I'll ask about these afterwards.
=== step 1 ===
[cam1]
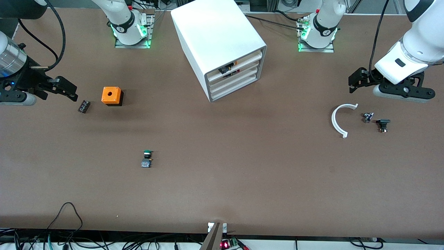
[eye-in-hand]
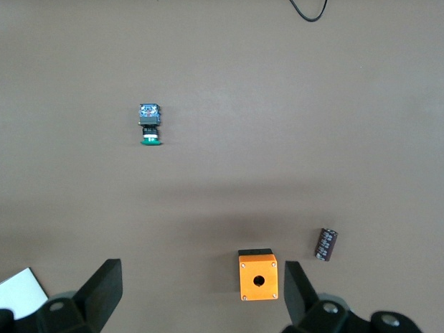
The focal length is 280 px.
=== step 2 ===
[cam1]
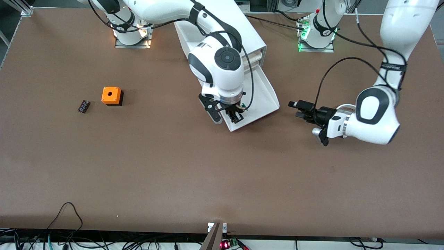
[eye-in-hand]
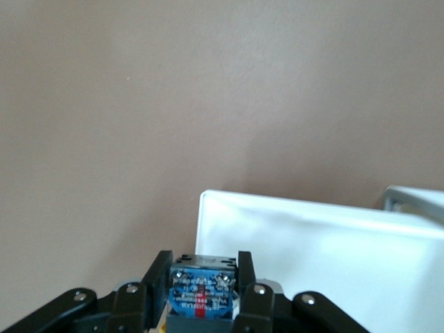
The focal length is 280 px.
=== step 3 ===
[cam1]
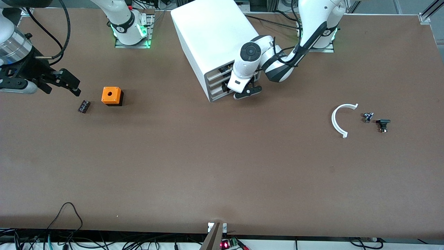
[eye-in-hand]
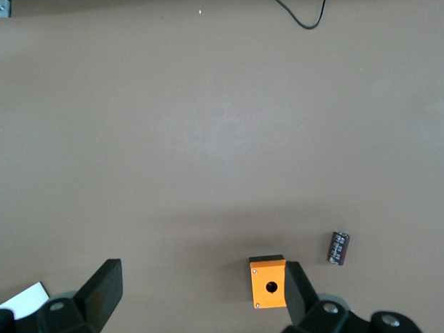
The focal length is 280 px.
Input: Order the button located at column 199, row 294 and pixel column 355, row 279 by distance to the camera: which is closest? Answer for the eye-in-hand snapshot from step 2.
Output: The button located at column 199, row 294.
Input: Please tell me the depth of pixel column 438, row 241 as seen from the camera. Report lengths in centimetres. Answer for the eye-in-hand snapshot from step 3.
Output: 56.7 centimeters.
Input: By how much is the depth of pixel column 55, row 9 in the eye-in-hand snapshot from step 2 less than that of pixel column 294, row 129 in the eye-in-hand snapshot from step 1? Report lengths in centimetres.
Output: 22.6 centimeters.
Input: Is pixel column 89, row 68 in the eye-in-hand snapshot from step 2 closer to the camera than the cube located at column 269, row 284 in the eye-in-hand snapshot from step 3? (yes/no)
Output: Yes.
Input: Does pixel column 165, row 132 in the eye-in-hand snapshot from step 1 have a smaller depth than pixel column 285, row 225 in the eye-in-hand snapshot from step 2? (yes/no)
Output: No.
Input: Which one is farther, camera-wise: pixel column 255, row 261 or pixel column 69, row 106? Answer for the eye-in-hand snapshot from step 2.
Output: Pixel column 69, row 106.
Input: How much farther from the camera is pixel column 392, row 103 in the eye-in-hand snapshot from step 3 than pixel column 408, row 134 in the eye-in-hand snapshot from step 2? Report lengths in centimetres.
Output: 25.6 centimeters.
